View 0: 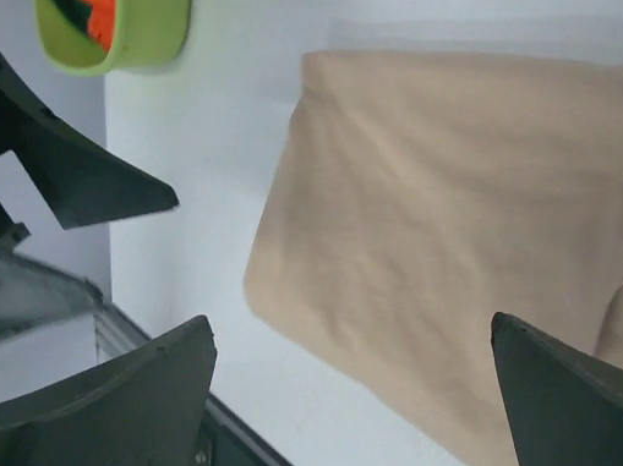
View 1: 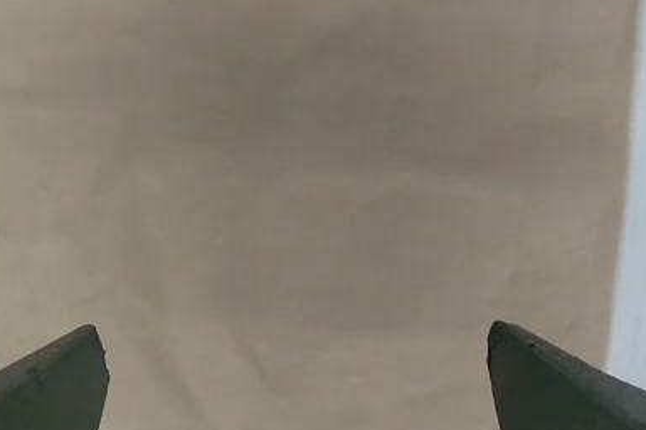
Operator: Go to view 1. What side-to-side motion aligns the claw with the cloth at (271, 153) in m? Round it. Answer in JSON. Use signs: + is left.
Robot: {"left_m": 0.01}
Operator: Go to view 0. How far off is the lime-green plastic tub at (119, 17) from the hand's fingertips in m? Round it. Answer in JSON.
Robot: {"value_m": 0.42}
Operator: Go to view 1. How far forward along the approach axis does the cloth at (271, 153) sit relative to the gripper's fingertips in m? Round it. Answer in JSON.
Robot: {"value_m": 0.09}
